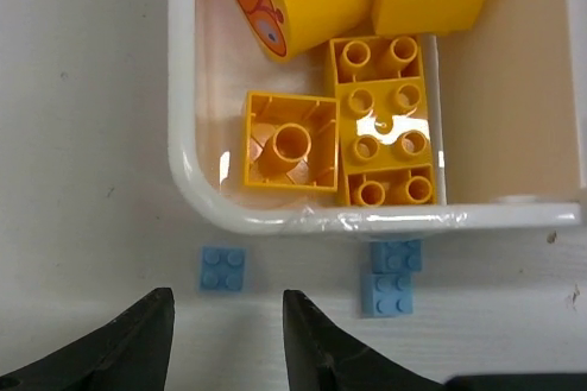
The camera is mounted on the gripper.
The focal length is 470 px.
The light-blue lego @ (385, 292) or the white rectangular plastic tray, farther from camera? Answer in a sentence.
Comparing the light-blue lego @ (385, 292) with the white rectangular plastic tray, the object at greater depth is the light-blue lego.
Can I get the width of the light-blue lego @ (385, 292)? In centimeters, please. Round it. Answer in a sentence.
The real-world width of the light-blue lego @ (385, 292) is close to 2 centimeters.
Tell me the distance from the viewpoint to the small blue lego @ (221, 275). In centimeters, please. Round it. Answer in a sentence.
The small blue lego @ (221, 275) is at a depth of 16 centimeters.
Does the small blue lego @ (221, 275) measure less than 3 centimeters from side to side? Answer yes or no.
Yes
